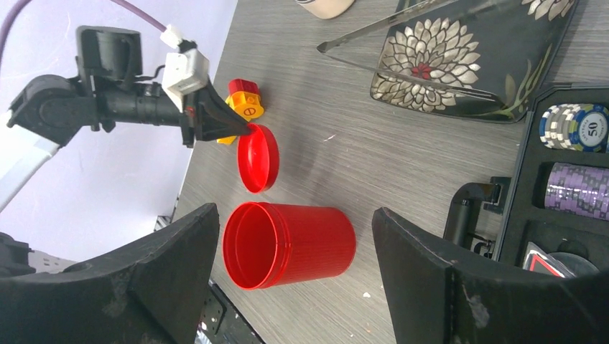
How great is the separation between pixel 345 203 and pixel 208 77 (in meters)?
0.263

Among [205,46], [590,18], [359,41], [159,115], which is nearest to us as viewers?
[590,18]

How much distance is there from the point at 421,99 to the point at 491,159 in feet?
0.358

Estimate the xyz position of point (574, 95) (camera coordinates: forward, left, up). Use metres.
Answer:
(0.260, -0.232, 0.068)

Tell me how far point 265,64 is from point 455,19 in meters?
0.378

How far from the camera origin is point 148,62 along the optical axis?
29.32 inches

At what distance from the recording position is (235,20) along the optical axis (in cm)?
75.0

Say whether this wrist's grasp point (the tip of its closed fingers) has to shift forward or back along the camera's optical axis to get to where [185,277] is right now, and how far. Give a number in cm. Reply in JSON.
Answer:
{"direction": "back", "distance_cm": 4.4}

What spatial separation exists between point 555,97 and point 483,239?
14.8 cm

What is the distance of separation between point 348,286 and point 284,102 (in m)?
0.347

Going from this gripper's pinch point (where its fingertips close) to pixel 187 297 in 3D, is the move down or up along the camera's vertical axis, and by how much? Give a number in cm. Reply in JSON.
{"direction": "down", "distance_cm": 2.5}

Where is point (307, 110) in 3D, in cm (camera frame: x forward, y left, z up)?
(54.7, -1.1, 11.6)

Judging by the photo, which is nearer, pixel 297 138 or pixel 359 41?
pixel 359 41

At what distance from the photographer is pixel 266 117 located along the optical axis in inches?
24.52

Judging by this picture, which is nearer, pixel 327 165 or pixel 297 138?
pixel 327 165

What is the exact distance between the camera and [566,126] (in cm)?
25.3

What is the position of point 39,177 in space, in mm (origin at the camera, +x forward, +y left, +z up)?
(685, 584, -4)

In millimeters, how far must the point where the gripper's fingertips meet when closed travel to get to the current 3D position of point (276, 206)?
231

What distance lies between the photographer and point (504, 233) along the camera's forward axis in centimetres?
28.0

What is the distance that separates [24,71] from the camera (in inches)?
23.98

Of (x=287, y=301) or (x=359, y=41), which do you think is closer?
(x=359, y=41)

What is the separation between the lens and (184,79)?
0.356 metres

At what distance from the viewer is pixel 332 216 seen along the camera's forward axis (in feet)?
1.442

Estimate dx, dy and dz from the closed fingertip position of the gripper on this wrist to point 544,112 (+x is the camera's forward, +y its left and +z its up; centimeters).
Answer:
(11.5, -21.3, 7.3)

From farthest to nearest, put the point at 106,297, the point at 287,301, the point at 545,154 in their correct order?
1. the point at 287,301
2. the point at 545,154
3. the point at 106,297

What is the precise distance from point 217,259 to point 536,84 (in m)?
0.620

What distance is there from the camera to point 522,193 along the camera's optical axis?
27.5 centimetres
